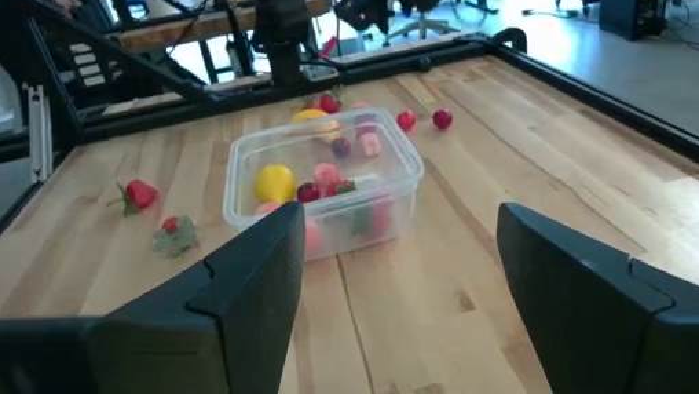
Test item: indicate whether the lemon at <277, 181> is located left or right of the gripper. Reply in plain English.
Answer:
Relative to my fingers, the lemon at <277, 181> is on my left.
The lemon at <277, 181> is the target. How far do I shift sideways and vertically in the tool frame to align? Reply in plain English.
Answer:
The sideways and vertical offset from the gripper's axis to the lemon at <277, 181> is 0.103 m to the left and 0.130 m down.
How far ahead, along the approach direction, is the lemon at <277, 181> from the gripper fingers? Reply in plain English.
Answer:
Depth-wise, along the approach, the lemon at <277, 181> lies in front of the fingers by 0.305 m.
